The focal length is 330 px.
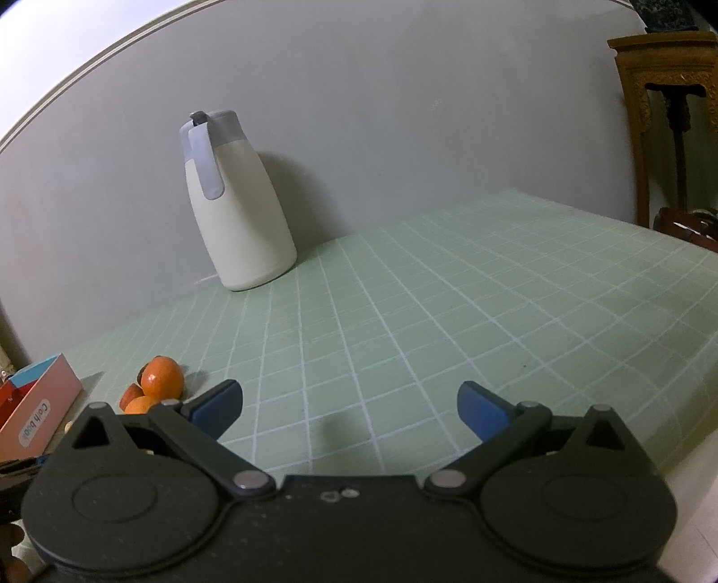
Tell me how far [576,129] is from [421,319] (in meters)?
0.691

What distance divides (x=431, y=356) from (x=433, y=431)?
0.070 meters

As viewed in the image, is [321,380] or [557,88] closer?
[321,380]

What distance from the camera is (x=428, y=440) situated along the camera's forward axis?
0.163 metres

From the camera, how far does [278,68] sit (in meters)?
0.469

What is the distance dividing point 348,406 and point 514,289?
0.178 metres

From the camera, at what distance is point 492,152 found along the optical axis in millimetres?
574

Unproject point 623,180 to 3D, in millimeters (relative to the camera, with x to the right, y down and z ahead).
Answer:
(724, -334, 627)

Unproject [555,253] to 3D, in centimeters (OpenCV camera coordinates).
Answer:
(21.6, -5.5, 30.7)

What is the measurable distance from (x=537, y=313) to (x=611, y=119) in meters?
0.786

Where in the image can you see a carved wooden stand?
[641, 112]

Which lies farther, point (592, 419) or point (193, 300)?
point (193, 300)

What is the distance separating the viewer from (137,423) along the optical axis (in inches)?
3.02

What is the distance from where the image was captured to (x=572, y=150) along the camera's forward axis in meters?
0.587

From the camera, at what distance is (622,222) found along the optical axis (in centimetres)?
32.0

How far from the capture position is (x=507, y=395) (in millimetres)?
171

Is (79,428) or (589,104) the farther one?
(589,104)

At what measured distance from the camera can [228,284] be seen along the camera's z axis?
0.485m

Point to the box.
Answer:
[41,411]
